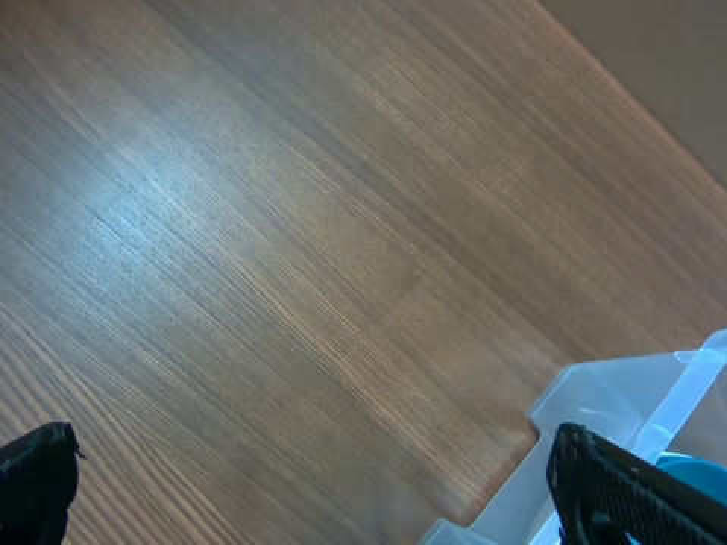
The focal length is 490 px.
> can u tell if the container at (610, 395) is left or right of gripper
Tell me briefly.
Right!
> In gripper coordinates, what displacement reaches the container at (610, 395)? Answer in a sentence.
Move 22.0 cm to the right, 17.1 cm down and 21.9 cm forward.
